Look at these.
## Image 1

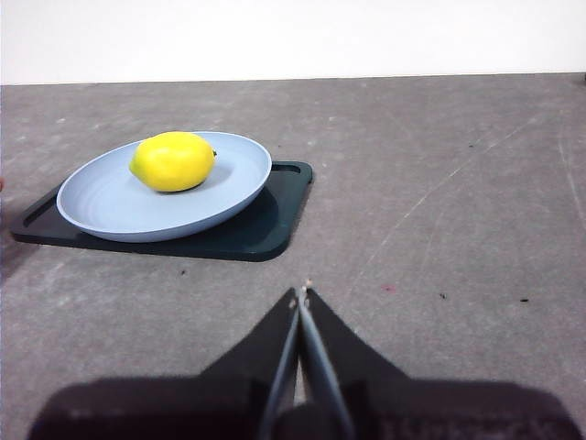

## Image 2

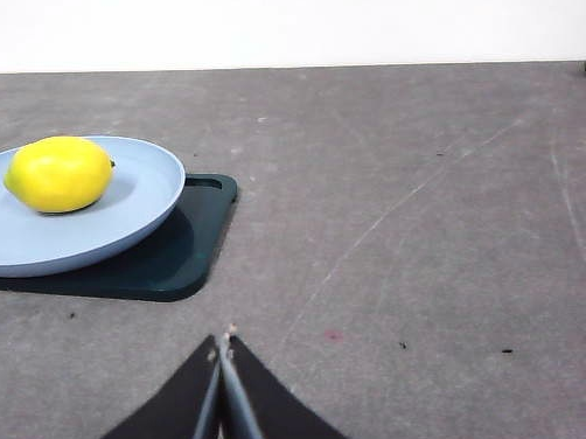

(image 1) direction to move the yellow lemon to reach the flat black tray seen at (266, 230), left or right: right
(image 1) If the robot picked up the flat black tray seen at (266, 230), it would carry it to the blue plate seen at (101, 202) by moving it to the left in the frame.
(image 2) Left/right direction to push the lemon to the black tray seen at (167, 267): right.
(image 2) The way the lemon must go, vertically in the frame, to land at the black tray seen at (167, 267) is down.
